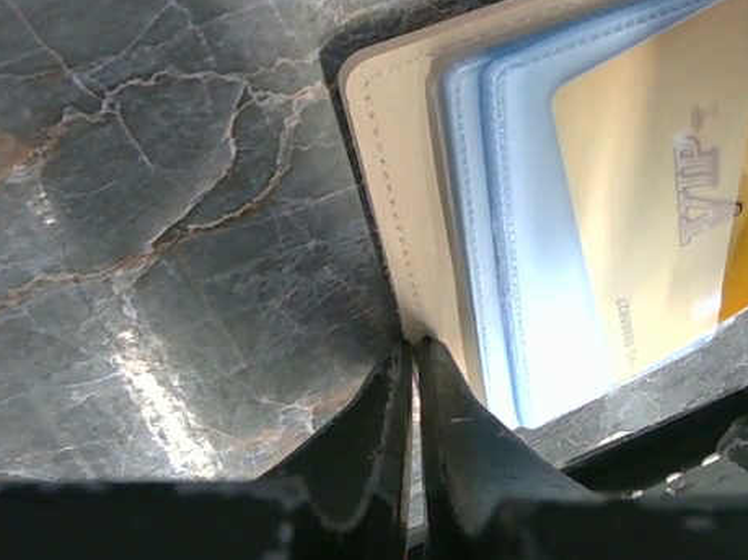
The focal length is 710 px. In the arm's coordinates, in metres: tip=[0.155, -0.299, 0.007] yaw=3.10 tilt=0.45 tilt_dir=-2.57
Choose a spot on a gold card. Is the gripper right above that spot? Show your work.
Gold card: at (683, 118)
Spot straight below the gripper: (410, 351)
Offset right in the picture ≈ 0.050 m
Offset up in the picture ≈ 0.050 m
Picture right, in the arm's axes = (cos(yaw), sin(yaw)) = (cos(3.10), sin(3.10)) = (-0.999, 0.042)
Picture up, in the arm's axes = (-sin(yaw), cos(yaw)) = (-0.042, -0.999)
Move = offset right * picture right + offset up * picture up = 0.050 * (-0.999, 0.042) + 0.050 * (-0.042, -0.999) = (-0.052, -0.048) m
Target = tip + move = (0.155, -0.299) + (-0.052, -0.048) = (0.103, -0.347) m
Length of the move = sqrt((-0.052)^2 + (-0.048)^2) = 0.071 m
Lined up (within 0.02 m)? 0.071 >= 0.02, so no
